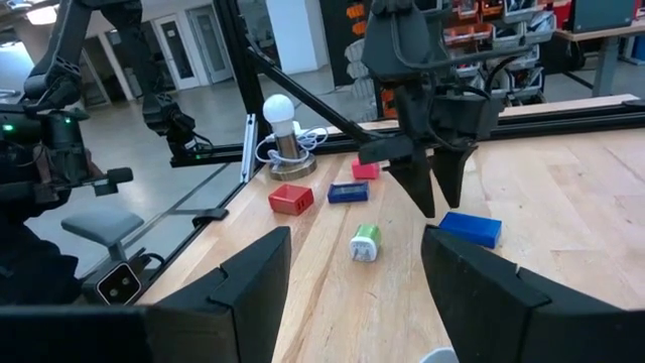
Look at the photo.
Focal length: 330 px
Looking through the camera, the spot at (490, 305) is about 6.9cm away.
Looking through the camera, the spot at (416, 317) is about 29.9cm away.
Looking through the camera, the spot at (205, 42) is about 504.1cm away.
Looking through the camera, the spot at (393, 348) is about 27.7cm away.
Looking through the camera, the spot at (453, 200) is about 39.9cm away.
